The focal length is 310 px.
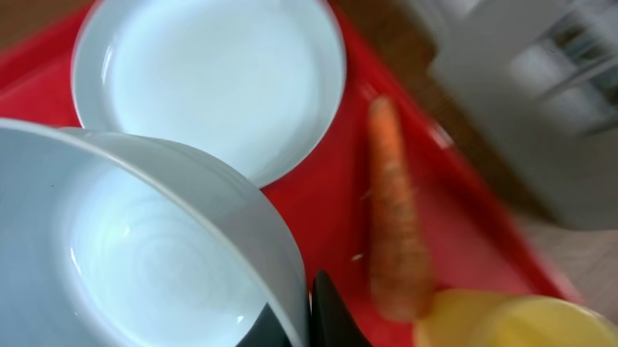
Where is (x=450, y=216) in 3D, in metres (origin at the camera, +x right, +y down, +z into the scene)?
(0.099, 0.029, 0.218)

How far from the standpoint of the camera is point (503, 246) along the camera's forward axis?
213 millimetres

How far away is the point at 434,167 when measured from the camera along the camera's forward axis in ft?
0.733

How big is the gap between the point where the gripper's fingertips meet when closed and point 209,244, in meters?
0.042

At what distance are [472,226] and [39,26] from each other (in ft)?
1.162

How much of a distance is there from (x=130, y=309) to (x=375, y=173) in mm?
150

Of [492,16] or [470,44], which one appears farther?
[470,44]

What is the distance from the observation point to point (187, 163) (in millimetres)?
93

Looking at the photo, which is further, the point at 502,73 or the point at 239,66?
the point at 239,66

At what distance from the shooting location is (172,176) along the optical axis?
77 millimetres

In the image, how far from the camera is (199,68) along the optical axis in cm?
23.0

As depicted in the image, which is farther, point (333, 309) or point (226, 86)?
point (226, 86)

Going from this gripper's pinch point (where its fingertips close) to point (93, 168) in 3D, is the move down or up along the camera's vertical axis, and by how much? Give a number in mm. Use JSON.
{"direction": "up", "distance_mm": 36}

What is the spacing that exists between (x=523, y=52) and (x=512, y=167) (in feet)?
0.285

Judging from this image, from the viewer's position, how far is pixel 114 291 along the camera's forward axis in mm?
121

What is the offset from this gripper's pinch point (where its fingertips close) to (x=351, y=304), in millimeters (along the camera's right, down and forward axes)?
(29, 52, 111)

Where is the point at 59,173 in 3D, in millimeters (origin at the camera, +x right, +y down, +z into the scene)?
(-86, 0, 106)

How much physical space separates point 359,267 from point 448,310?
6.3 centimetres

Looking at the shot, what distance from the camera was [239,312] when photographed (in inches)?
4.68

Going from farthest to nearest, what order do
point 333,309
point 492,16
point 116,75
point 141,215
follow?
point 116,75 → point 492,16 → point 141,215 → point 333,309

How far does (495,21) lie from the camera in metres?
0.178

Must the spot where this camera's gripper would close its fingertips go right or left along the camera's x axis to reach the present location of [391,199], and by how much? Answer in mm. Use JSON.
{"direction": "right", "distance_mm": 52}

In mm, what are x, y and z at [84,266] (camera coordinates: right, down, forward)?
(-87, 36, 120)

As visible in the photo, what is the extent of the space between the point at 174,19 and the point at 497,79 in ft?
0.766

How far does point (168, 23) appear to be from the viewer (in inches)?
9.27

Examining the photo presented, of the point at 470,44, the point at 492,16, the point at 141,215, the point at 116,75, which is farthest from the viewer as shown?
the point at 116,75

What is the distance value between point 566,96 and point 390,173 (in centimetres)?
10.3
